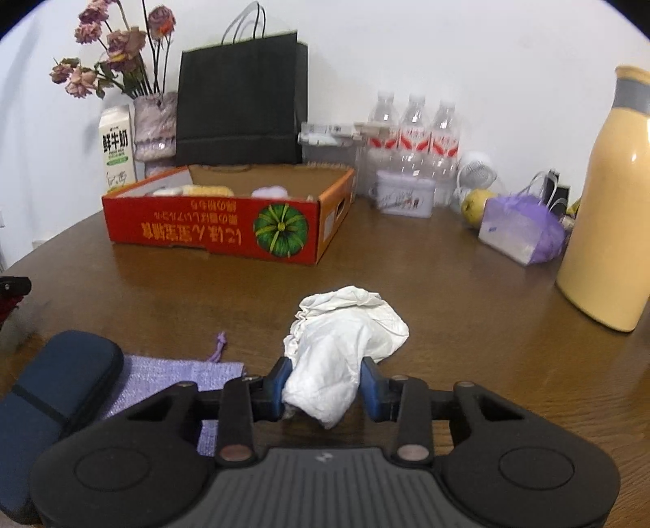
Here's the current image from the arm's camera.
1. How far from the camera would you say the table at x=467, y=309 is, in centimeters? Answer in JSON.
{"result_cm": 25.6}
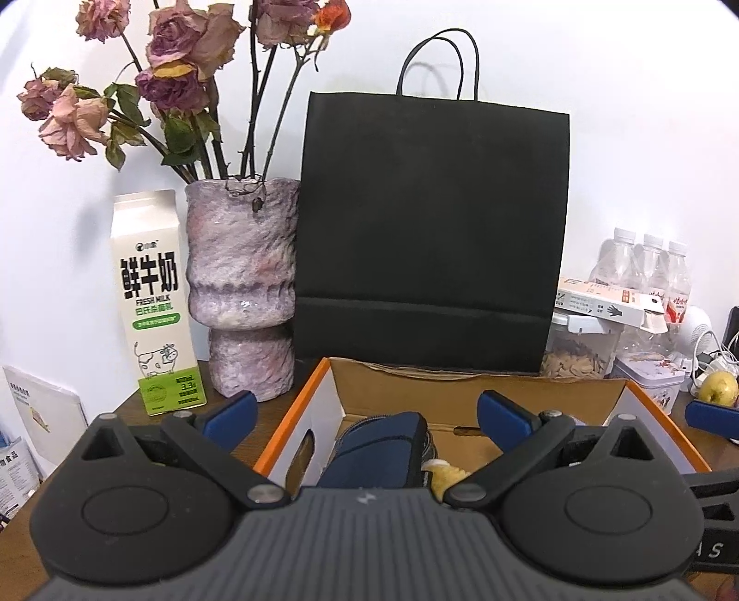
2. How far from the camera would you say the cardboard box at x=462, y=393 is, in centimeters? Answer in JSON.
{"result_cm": 31.6}
